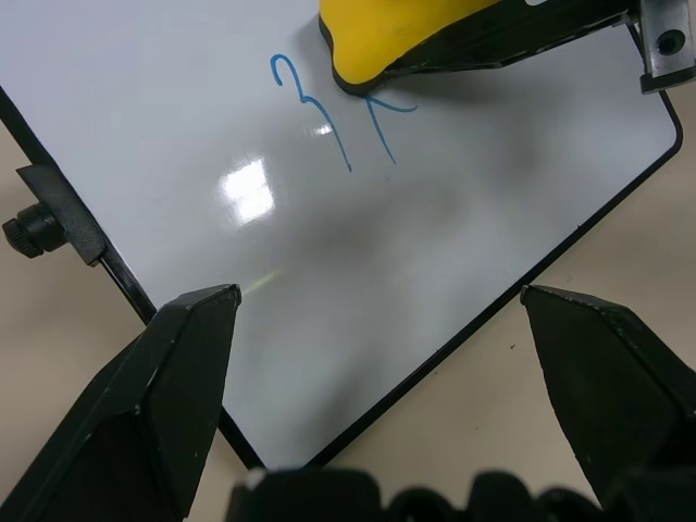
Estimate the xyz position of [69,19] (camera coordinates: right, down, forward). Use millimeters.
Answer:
(-87, -76, 132)

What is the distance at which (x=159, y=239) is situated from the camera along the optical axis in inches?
5.37

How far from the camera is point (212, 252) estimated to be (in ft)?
0.465

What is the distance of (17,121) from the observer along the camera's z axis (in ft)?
0.410

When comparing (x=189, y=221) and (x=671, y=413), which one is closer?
(x=671, y=413)

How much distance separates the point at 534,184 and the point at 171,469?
0.183 metres

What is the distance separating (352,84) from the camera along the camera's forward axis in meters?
0.158

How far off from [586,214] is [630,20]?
10.0cm

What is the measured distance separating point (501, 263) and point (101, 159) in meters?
0.155

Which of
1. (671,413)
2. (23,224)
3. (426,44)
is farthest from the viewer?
(426,44)

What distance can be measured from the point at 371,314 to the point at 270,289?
39mm

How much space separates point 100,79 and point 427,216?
4.83 inches

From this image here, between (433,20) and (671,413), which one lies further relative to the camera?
(433,20)

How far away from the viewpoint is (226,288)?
0.099 metres

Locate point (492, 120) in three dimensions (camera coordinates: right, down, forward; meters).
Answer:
(0.063, -0.063, 0.187)

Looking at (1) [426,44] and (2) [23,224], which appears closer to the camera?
(2) [23,224]

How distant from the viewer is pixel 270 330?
0.481 ft

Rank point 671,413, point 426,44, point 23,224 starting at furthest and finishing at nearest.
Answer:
point 426,44 → point 23,224 → point 671,413

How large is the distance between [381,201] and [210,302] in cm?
9.5

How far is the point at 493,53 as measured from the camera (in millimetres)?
136

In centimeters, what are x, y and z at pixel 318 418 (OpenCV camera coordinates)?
(-1.0, 5.4, 15.0)

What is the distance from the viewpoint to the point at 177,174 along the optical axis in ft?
0.459

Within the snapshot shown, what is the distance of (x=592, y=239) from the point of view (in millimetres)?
203
